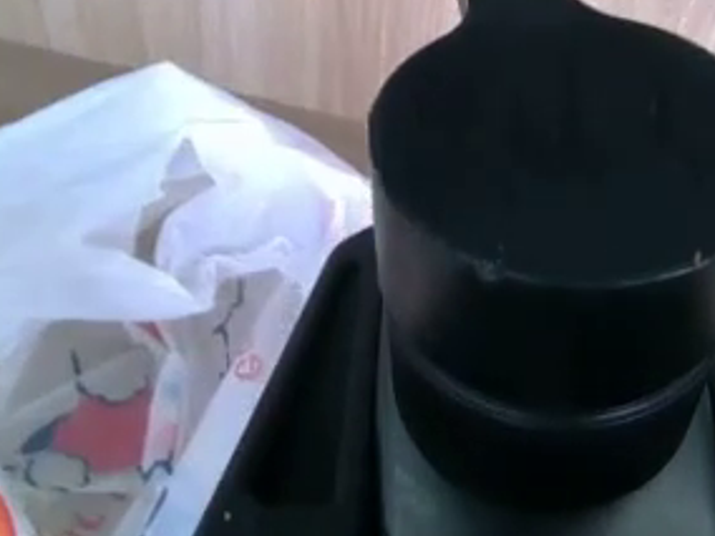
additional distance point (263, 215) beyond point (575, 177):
227 mm
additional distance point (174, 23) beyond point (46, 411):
105 mm
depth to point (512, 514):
75 mm
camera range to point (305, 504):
83 mm
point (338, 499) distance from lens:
80 mm
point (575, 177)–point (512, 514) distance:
34 mm
